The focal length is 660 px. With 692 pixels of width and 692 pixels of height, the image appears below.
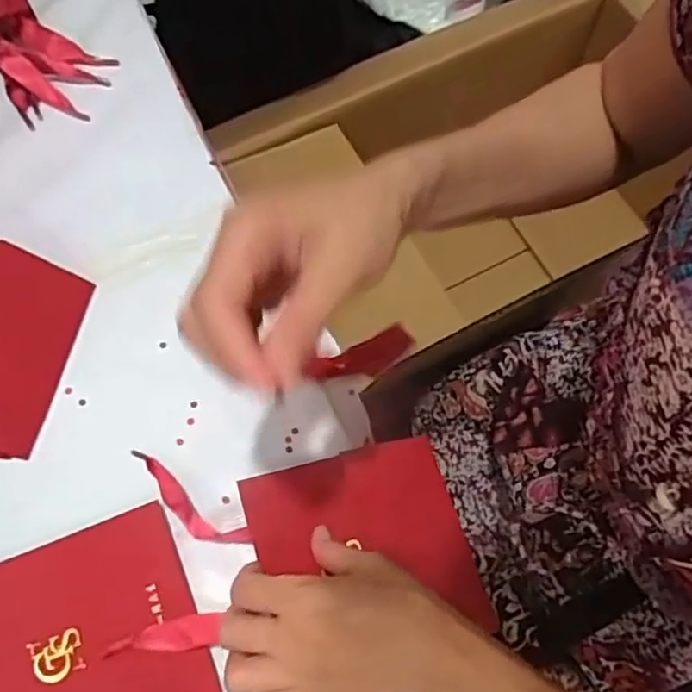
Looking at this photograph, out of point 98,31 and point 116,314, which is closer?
point 116,314

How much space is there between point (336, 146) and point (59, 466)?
1.863 feet

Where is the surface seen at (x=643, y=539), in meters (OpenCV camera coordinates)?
(0.145, 0.095, 0.314)

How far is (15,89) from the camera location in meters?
0.58

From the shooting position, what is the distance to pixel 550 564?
1.457 ft

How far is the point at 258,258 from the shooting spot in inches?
10.88

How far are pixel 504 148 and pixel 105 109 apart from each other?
373mm

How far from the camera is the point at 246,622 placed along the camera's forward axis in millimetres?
350

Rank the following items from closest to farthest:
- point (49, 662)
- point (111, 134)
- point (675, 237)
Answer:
point (675, 237) → point (49, 662) → point (111, 134)

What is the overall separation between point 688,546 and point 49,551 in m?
0.37

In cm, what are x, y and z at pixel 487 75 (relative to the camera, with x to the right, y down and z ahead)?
(18.7, -35.2, 91.9)

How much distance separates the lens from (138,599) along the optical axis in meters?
0.41

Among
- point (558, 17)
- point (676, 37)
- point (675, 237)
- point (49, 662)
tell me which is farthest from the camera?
point (558, 17)

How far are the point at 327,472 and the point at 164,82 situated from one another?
37.7 centimetres

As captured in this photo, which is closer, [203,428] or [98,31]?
[203,428]

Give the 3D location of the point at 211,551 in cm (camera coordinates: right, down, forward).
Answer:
(-8.8, 13.6, 42.3)

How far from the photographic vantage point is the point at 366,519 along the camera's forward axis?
0.43 metres

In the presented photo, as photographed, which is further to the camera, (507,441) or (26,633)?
(507,441)

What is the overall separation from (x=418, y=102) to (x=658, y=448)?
2.337ft

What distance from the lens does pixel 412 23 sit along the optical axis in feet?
3.47

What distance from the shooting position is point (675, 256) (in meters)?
0.26

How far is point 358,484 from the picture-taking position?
1.430 ft

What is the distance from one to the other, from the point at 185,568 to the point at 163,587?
0.058 feet
